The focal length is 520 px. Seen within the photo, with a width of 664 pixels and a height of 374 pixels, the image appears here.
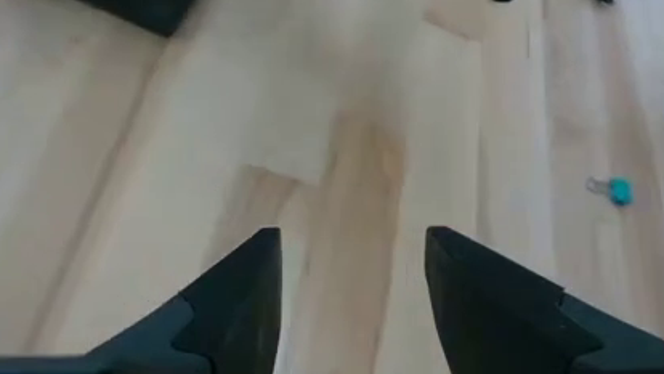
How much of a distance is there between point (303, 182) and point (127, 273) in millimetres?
94

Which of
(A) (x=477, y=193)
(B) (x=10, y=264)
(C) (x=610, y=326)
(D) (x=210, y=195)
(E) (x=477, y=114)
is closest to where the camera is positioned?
(C) (x=610, y=326)

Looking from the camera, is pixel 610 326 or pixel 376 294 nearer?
pixel 610 326

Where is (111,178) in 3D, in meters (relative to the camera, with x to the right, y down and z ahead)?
(-0.103, -0.004, 0.237)

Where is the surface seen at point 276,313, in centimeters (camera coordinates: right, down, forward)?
(-1.0, 2.3, 9.6)

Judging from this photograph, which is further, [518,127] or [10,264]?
[518,127]

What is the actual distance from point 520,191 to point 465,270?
0.762ft

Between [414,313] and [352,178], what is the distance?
7.4cm

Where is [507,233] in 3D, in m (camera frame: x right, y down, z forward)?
(0.094, 0.025, 0.286)

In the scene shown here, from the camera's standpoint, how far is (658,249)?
0.311m

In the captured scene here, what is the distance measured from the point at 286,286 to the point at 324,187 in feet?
0.184

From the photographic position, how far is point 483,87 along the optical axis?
0.330 meters

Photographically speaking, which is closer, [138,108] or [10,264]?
[10,264]

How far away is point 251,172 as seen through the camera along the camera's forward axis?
10.18 inches

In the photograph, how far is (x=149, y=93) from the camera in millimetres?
262

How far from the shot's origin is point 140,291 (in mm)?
220

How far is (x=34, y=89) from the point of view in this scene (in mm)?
245

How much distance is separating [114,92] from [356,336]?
0.552 feet

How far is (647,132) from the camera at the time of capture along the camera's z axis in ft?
1.158

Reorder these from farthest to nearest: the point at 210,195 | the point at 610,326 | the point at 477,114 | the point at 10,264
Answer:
the point at 477,114, the point at 210,195, the point at 10,264, the point at 610,326

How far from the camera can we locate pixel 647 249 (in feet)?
1.012

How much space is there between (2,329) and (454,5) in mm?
323

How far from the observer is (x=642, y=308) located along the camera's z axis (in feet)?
0.947
